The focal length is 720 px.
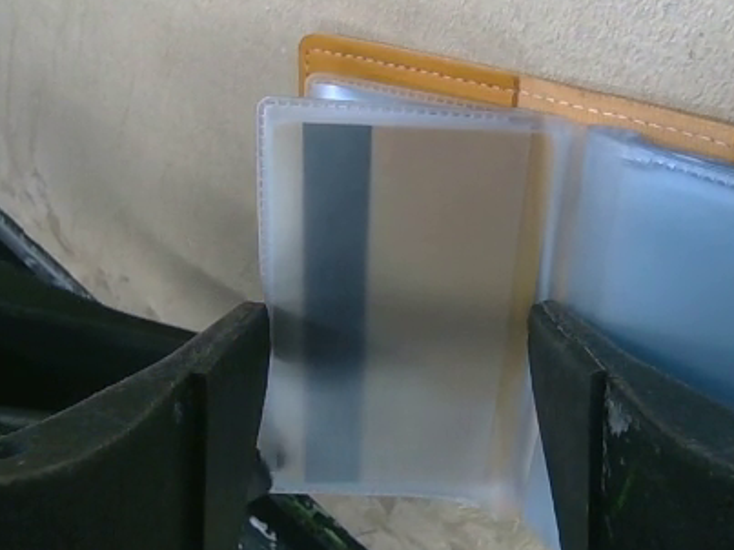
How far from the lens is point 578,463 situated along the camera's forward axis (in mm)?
111

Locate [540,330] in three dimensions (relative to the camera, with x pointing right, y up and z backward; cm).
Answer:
(3.4, -1.1, -13.8)

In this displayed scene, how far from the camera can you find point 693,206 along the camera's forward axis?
0.113 m

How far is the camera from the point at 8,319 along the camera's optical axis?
0.555 feet

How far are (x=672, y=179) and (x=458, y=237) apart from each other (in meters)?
0.043

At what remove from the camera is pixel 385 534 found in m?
0.219

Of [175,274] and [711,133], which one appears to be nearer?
[711,133]

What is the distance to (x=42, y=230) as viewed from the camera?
1.065ft

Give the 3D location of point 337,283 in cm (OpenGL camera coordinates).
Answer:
(-0.6, -0.2, -14.9)

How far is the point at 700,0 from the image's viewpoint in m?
0.111

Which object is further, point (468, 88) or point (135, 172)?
point (135, 172)

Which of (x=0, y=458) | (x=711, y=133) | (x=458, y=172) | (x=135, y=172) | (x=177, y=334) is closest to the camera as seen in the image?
(x=0, y=458)

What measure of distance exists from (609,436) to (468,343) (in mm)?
59

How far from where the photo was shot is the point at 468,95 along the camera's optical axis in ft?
0.482

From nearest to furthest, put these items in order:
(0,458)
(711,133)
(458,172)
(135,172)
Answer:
(0,458), (711,133), (458,172), (135,172)

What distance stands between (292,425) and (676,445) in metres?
0.101

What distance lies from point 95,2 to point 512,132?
16.9cm

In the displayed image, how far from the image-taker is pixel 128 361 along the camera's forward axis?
0.176 meters

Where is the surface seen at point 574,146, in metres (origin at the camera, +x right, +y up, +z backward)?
(0.038, 0.024, -0.130)

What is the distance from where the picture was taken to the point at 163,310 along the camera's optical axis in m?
0.270

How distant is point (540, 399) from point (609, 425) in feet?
0.157

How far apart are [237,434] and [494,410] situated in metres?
0.062

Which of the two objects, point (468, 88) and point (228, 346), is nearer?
point (228, 346)
